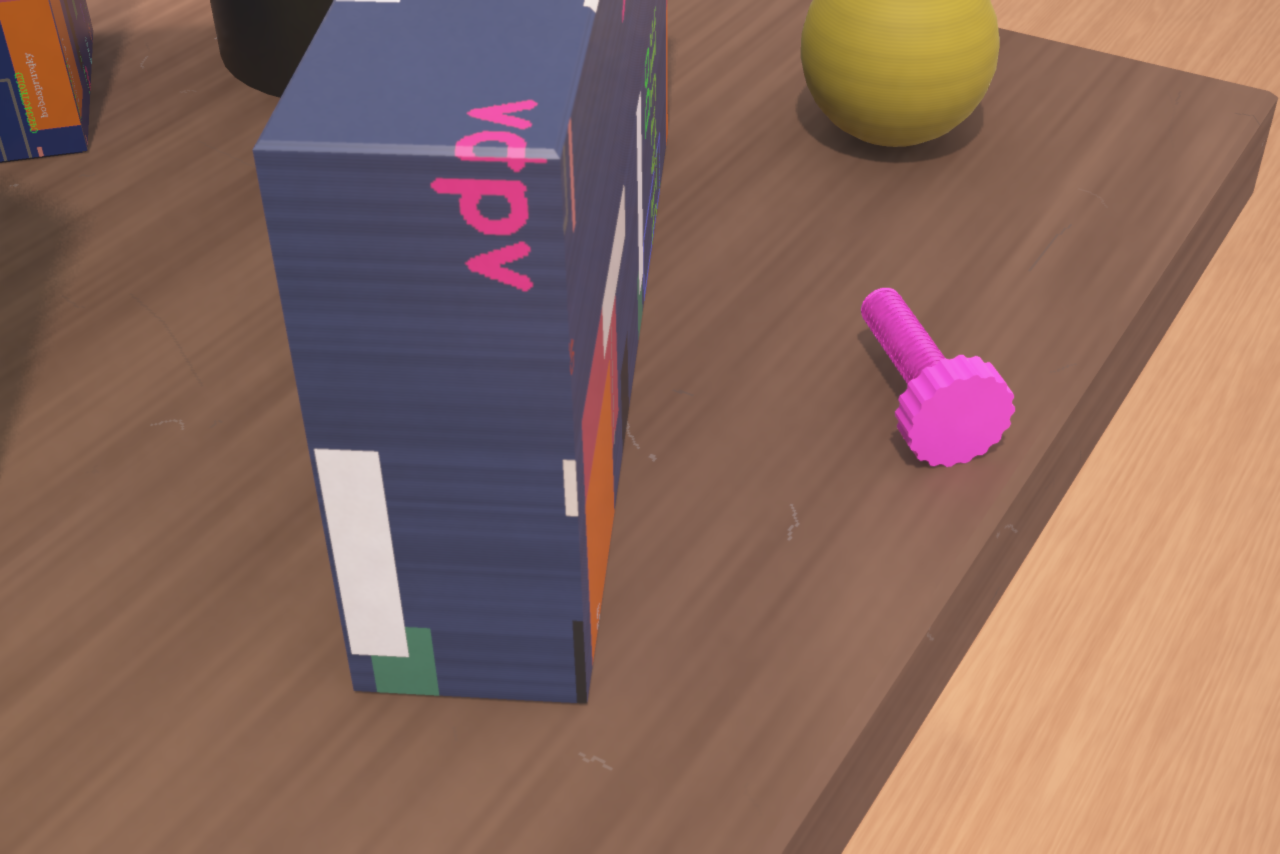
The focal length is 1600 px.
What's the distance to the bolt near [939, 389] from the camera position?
About 0.260 meters.

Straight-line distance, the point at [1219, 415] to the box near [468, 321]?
About 1.307 meters.

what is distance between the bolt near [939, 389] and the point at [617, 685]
About 0.073 meters.

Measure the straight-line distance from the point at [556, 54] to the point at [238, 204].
About 0.167 meters.

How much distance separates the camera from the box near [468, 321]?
About 0.190 meters.

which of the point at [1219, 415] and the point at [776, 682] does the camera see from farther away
The point at [1219, 415].

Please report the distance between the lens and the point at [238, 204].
About 0.342 meters.

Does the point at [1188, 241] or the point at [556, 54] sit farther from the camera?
The point at [1188, 241].

